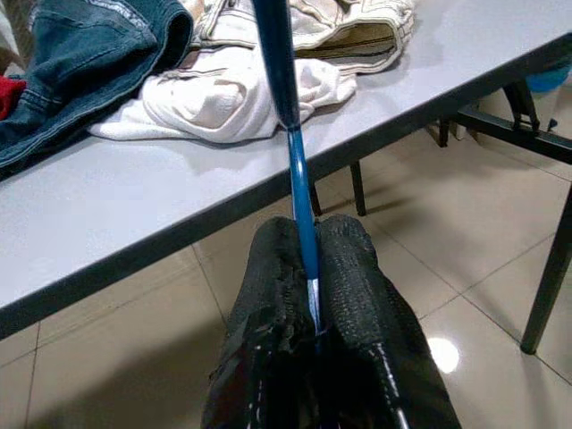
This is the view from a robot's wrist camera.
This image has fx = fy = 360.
In this image, the depth of the spot at column 70, row 140 is roughly 287 millimeters.
The spot at column 60, row 264 has a depth from the camera of 172 millimeters.
The spot at column 206, row 186 and the spot at column 391, row 18 are 174 millimeters apart.
The distance from the camera to the spot at column 206, row 186 is 196 millimeters.
In the real scene, the spot at column 60, row 264 and the spot at column 267, row 146 are separated by 123 millimeters, point to point.
Comparing the spot at column 456, row 268 with the spot at column 267, row 146, the object at greater depth is the spot at column 456, row 268.
